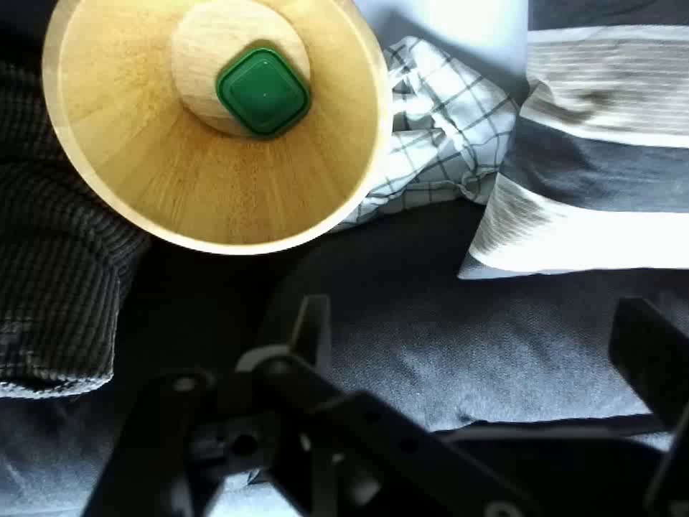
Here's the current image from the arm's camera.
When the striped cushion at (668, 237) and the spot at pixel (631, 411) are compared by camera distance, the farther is the spot at pixel (631, 411).
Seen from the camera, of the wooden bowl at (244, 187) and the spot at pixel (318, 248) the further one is the spot at pixel (318, 248).
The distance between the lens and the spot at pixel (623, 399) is 0.64 m.
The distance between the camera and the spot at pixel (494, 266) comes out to 0.58 m.
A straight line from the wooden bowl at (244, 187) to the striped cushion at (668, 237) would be 0.46 m long.
